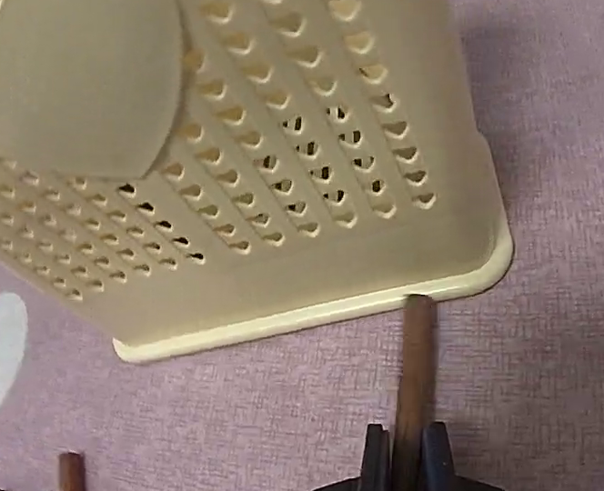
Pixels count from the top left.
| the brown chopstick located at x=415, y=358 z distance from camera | 0.14 m |
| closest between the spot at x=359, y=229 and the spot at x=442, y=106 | the spot at x=442, y=106 |
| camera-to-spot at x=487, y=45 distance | 0.20 m |
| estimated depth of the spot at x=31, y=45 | 0.08 m |
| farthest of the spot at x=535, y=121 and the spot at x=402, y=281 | the spot at x=535, y=121 |
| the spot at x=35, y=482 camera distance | 0.17 m |
